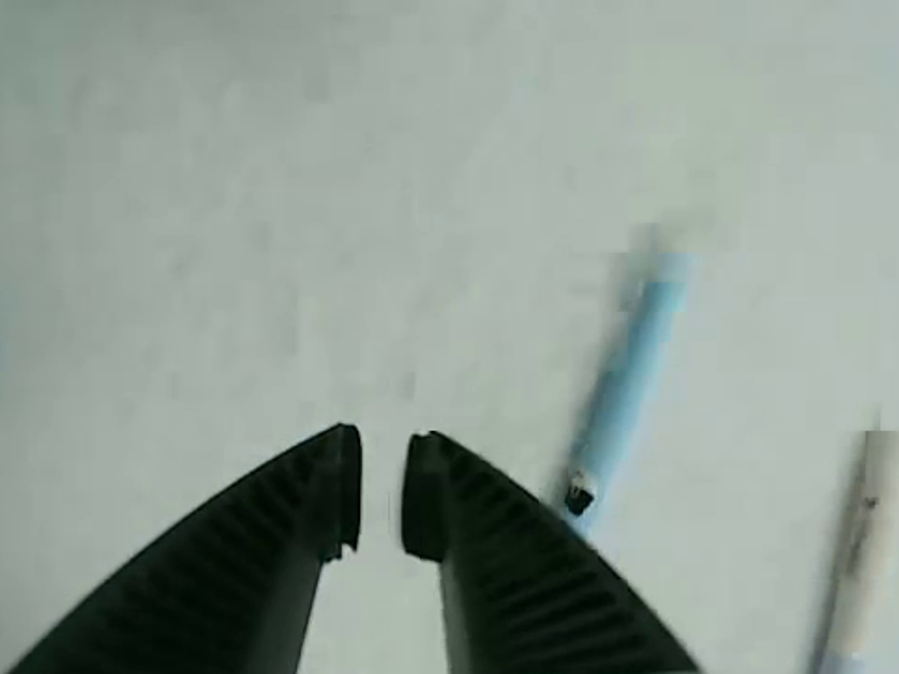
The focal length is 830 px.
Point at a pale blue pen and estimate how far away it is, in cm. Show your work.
Pixel: (625, 381)
Edge pixels: (598, 381), (644, 398)
Size in pixels = sqrt((644 - 598)^2 + (398 - 381)^2) = 49 px
Real size ≈ 1.5 cm
Distance from the camera = focal length * real size / size in pixels = 830 * 1.5 / 49 = 25.4 cm
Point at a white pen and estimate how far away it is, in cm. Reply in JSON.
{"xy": [855, 585], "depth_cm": 27.8}
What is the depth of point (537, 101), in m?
0.247
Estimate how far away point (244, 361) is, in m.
0.246
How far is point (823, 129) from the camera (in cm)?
26.0
